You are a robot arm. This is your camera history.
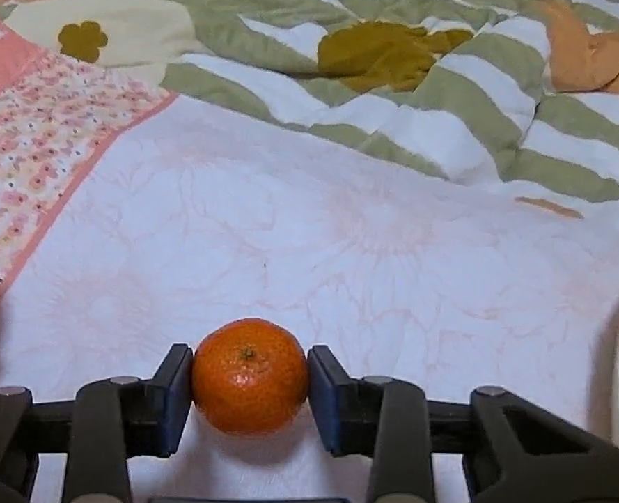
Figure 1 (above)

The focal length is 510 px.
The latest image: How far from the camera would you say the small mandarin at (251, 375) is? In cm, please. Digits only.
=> 13.0
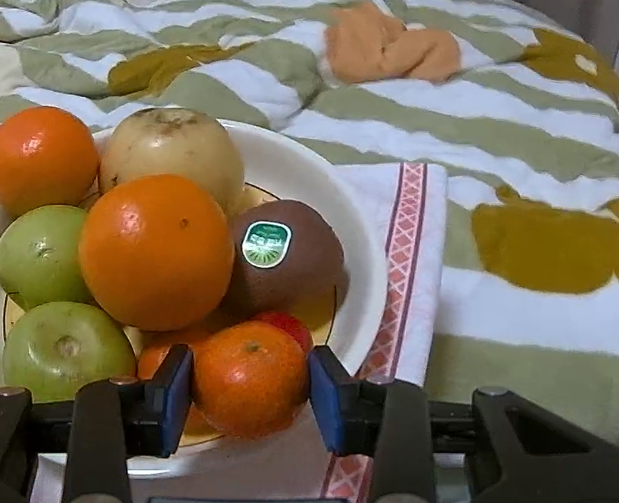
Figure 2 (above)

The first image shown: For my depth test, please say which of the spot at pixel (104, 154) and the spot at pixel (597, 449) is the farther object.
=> spot at pixel (104, 154)
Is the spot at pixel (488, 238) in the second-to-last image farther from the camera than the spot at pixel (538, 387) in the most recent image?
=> No
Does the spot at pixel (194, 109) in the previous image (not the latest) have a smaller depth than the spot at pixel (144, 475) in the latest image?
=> No
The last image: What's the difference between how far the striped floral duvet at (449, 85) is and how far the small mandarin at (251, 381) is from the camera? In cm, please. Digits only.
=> 60.4
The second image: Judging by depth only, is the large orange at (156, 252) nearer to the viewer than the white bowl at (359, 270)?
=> Yes
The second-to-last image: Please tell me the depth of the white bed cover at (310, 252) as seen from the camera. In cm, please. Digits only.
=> 22.9
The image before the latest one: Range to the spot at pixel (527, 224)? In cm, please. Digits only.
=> 25.8
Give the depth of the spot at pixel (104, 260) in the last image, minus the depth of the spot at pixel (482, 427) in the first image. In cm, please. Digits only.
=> 9.1
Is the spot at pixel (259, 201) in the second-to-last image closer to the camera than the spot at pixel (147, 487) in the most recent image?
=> No
